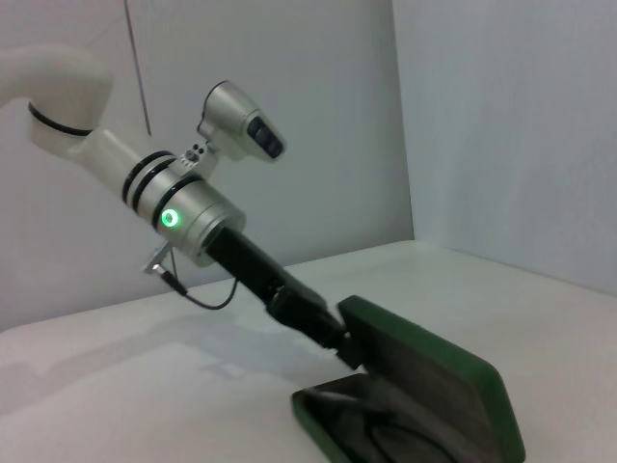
**What distance is there between the spot at pixel (302, 77) and the spot at pixel (591, 23)?
[A] 39.1 centimetres
[B] 8.5 centimetres
[C] 14.2 centimetres
[D] 23.5 centimetres**
[A]

**Tell me if the spot at pixel (530, 38) is nearer to the camera than 40 centimetres.
[A] Yes
[B] No**
[B]

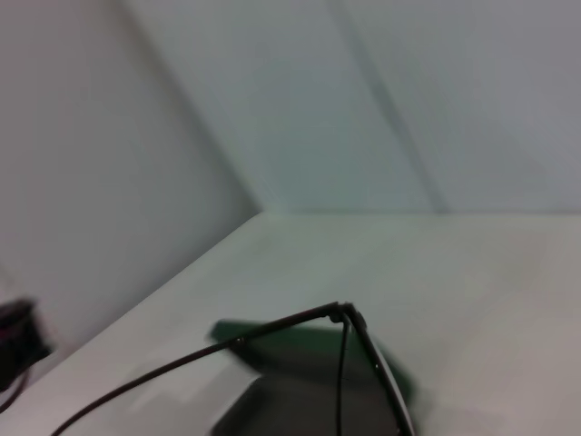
**What distance is there between the spot at pixel (562, 356) and the spot at pixel (350, 113)?
[A] 57.6 centimetres
[B] 33.0 centimetres**
[B]

**Tell me if the spot at pixel (565, 358) is nearer to the camera than 17 centimetres.
[A] Yes
[B] No**
[B]

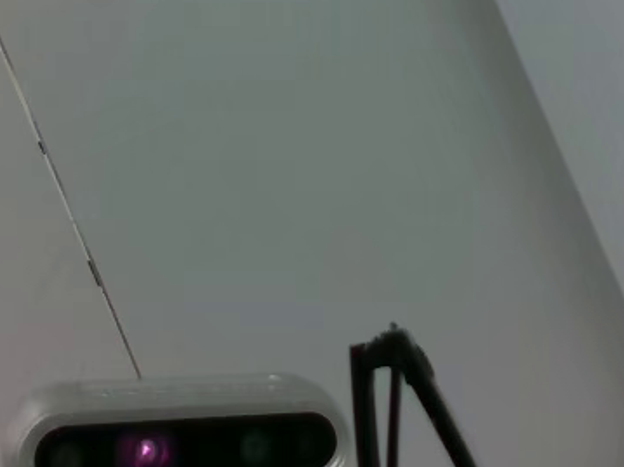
**What distance is there between the spot at pixel (598, 136) and the spot at pixel (489, 141)?
[A] 9.0 centimetres
[B] 4.9 centimetres**
[A]

**Tell me if the spot at pixel (604, 124) is nearer to the camera than 200 centimetres.
[A] Yes
[B] No**
[A]

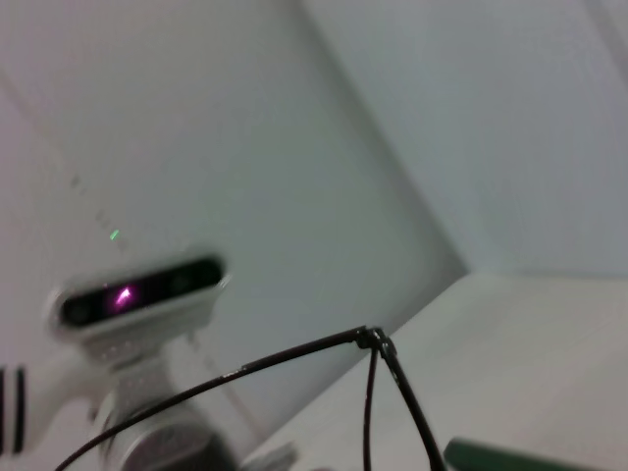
**What distance is there between the spot at pixel (233, 188) and the spot at pixel (63, 261)?
[A] 68.6 centimetres
[B] 21.4 centimetres
[C] 38.3 centimetres**
[B]

**Tell me if the spot at pixel (136, 158) is nearer to the camera than 30 centimetres.
[A] No
[B] Yes**
[A]

